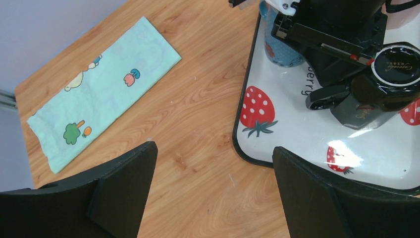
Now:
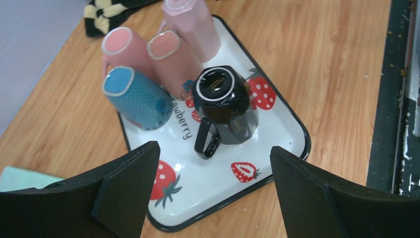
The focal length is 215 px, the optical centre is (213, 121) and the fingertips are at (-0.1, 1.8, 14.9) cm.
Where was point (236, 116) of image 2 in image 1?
[377, 108]
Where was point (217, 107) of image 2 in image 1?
[373, 86]
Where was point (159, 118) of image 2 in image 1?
[293, 60]
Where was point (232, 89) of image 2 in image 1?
[408, 85]
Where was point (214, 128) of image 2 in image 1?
[344, 95]
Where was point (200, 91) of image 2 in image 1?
[375, 60]
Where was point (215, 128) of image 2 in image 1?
[344, 96]
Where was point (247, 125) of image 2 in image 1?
[373, 120]
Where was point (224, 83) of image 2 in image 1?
[408, 72]
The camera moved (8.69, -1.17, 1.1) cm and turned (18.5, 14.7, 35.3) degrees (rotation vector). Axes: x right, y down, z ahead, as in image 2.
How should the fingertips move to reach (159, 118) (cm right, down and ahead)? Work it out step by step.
Same point in image 1: (293, 60)
Lens distortion: small
Without the rotation = (293, 60) rotated by (-18.5, -14.7, -35.3) degrees = (210, 113)
Shift in x = 210 - 159 = 51 px
Pixels from centre = 210 - 213 = -3 px
Depth = (focal length * move right - pixels from centre * move ahead) / shift = (215 * 8.69 - (-3) * 1.1) / 51 = (1868.35 - (-3.3)) / 51 = 1871.65 / 51 = 36.7 cm
Right of the camera = (x - centre x) * depth / focal length = (159 - 213) * 36.7 / 215 = -9.2 cm
Down from the camera = (y - centre y) * depth / focal length = (118 - 121) * 36.7 / 215 = -0.5 cm
From the fingertips = (right, down, depth) - fingertips = (-9.2, -0.5, 36.7) - (-0.1, 1.8, 14.9) = (-9.1, -2.3, 21.8) cm
Between the fingers? no
